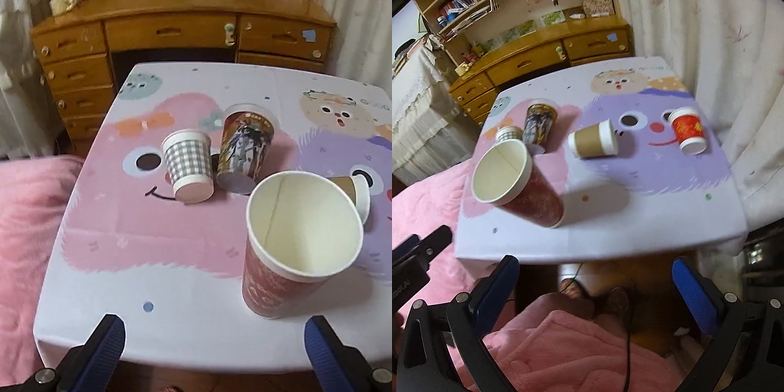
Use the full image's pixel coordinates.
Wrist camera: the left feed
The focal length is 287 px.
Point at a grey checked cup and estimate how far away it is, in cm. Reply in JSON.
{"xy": [187, 167], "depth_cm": 37.0}
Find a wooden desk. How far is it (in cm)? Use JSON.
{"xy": [178, 32], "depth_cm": 86.4}
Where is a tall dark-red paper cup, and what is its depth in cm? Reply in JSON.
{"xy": [294, 245], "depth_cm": 26.5}
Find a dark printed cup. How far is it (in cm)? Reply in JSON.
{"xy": [243, 150], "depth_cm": 37.8}
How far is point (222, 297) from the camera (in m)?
0.349
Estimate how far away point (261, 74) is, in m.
0.615
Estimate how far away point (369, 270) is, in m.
0.370
